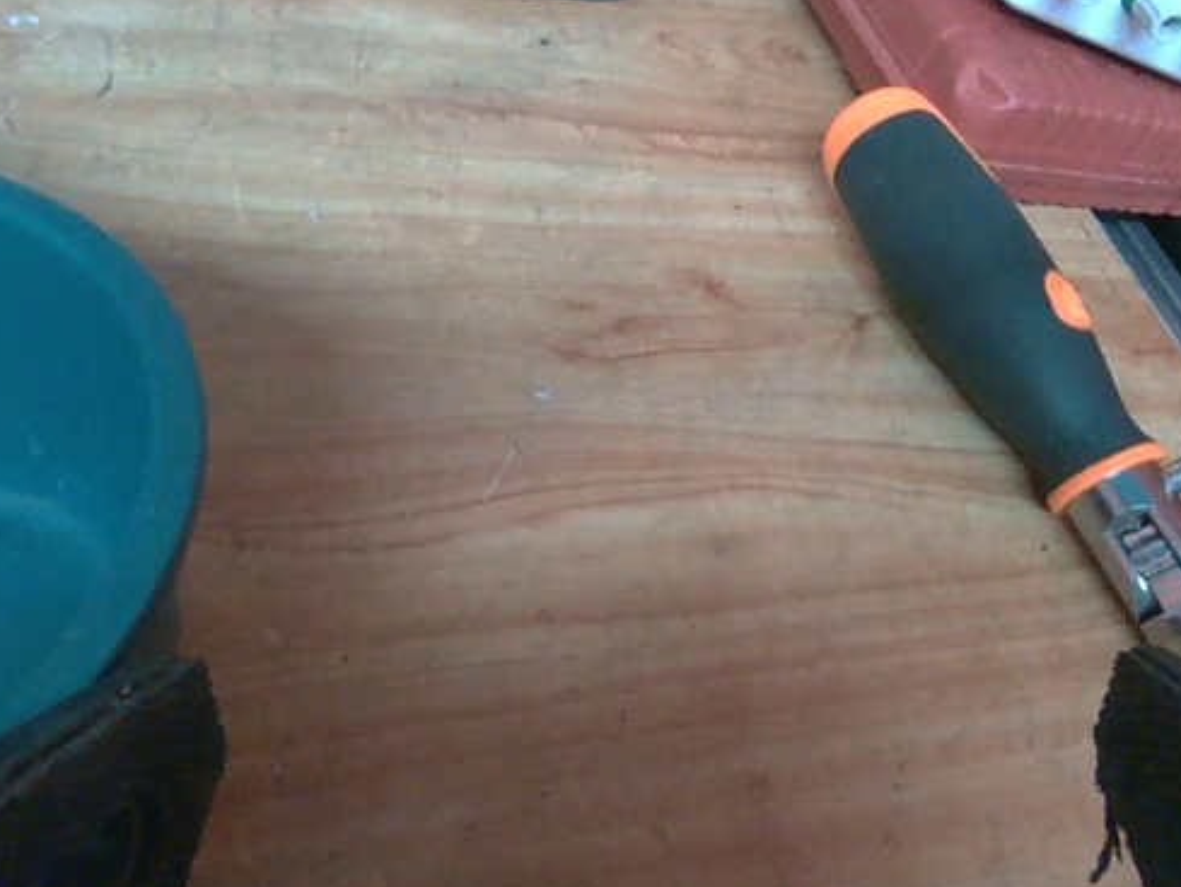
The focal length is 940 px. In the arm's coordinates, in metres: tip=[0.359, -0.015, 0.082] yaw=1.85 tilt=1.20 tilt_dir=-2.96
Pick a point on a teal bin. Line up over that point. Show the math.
Teal bin: pixel (6, 499)
Where the gripper would land: (553, 868)
Offset right in the picture ≈ -0.099 m
Offset up in the picture ≈ 0.048 m
Picture right, in the arm's axes = (cos(yaw), sin(yaw)) = (cos(1.85), sin(1.85)) = (-0.276, 0.961)
Picture up, in the arm's axes = (-sin(yaw), cos(yaw)) = (-0.961, -0.276)
Move = offset right · picture right + offset up · picture up = -0.099 · (-0.276, 0.961) + 0.048 · (-0.961, -0.276) = (-0.019, -0.108) m
New position = tip + move = (0.359, -0.015) + (-0.019, -0.108) = (0.340, -0.123) m
Distance to move = √((-0.019)² + (-0.108)²) = 0.110 m
Lined up before the move (within 0.02 m)? 0.110 ≥ 0.02, so no
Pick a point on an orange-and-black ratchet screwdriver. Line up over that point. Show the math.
Orange-and-black ratchet screwdriver: pixel (1001, 341)
Where the gripper would land: (553, 868)
Offset right in the picture ≈ 0.092 m
Offset up in the picture ≈ 0.111 m
Picture right, in the arm's axes = (cos(yaw), sin(yaw)) = (cos(1.85), sin(1.85)) = (-0.276, 0.961)
Picture up, in the arm's axes = (-sin(yaw), cos(yaw)) = (-0.961, -0.276)
Move = offset right · picture right + offset up · picture up = 0.092 · (-0.276, 0.961) + 0.111 · (-0.961, -0.276) = (-0.132, 0.058) m
New position = tip + move = (0.359, -0.015) + (-0.132, 0.058) = (0.227, 0.043) m
Distance to move = √((-0.132)² + 0.058²) = 0.144 m
Lined up before the move (within 0.02 m)? 0.144 ≥ 0.02, so no
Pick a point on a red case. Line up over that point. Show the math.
Red case: pixel (972, 39)
Where the gripper would land: (553, 868)
Offset right in the picture ≈ 0.096 m
Offset up in the picture ≈ 0.210 m
Picture right, in the arm's axes = (cos(yaw), sin(yaw)) = (cos(1.85), sin(1.85)) = (-0.276, 0.961)
Picture up, in the arm's axes = (-sin(yaw), cos(yaw)) = (-0.961, -0.276)
Move = offset right · picture right + offset up · picture up = 0.096 · (-0.276, 0.961) + 0.210 · (-0.961, -0.276) = (-0.228, 0.034) m
New position = tip + move = (0.359, -0.015) + (-0.228, 0.034) = (0.131, 0.019) m
Distance to move = √((-0.228)² + 0.034²) = 0.231 m
Lined up before the move (within 0.02 m)? 0.231 ≥ 0.02, so no
